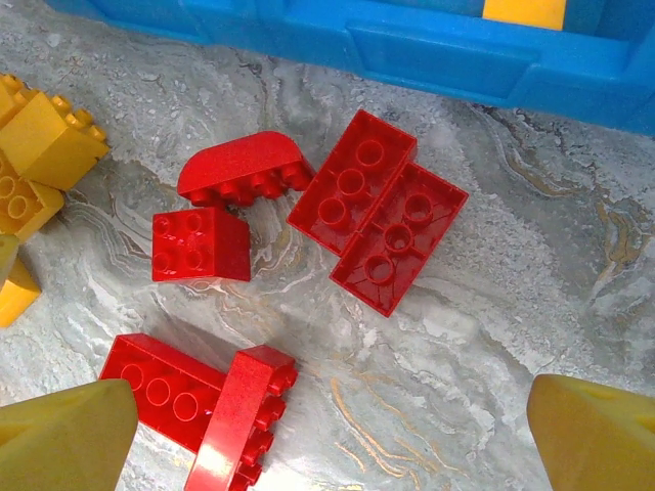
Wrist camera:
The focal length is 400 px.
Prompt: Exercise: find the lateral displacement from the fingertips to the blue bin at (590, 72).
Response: Centering the tool tip on the blue bin calls for a sideways translation of 9.0 cm right.

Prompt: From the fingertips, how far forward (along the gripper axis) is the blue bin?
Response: The approach-axis offset between the TCP and the blue bin is 8.0 cm.

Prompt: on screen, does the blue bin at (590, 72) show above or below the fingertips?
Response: In the image, the blue bin at (590, 72) is above the fingertips.

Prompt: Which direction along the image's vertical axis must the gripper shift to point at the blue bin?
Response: Going by the hand-eye camera, the hand must shift toward the blue bin up.

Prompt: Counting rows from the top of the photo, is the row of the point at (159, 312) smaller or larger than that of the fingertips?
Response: The row number is smaller for the point at (159, 312).

